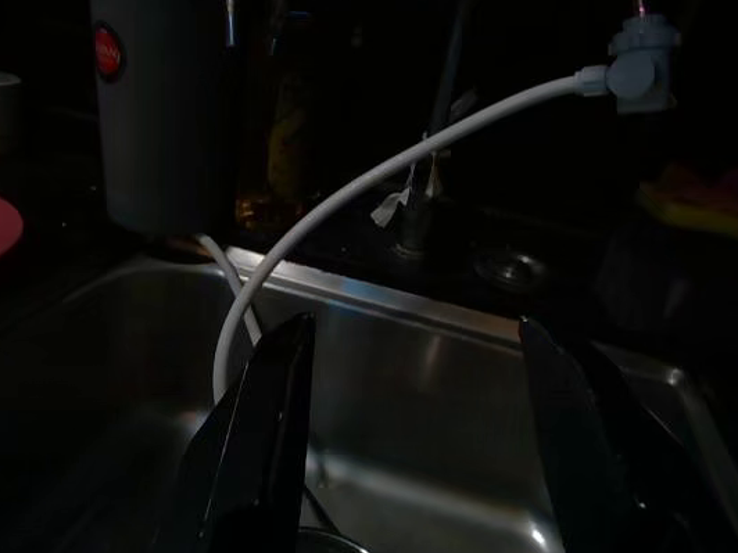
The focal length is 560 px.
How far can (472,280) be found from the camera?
526 mm

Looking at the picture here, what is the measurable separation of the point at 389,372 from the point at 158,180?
26.7 centimetres

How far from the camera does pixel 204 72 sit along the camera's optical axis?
0.457 meters

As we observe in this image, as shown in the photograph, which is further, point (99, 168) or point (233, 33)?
point (99, 168)

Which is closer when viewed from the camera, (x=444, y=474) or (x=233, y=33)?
(x=233, y=33)

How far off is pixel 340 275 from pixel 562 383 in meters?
0.437

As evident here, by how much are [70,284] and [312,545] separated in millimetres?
289

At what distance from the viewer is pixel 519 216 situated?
1.852 ft

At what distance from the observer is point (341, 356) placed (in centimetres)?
52.0

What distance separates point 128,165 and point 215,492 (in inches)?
18.84

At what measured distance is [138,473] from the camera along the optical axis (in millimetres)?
529

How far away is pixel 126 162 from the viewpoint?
48.5 centimetres

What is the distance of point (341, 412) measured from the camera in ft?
1.791

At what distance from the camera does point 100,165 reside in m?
0.629

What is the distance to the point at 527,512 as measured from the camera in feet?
1.732

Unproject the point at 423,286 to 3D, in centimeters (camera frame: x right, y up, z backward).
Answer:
(4.9, -0.8, -51.2)

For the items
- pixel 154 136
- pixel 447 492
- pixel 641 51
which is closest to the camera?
pixel 641 51

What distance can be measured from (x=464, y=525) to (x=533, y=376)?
48.0 cm

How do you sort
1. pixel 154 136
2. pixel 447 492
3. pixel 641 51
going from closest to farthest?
pixel 641 51
pixel 154 136
pixel 447 492

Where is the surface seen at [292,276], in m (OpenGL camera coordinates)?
(-0.072, 0.000, -0.521)

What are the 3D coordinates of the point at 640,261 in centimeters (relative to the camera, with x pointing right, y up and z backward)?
(22.9, 1.3, -47.1)

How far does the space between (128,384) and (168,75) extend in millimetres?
286
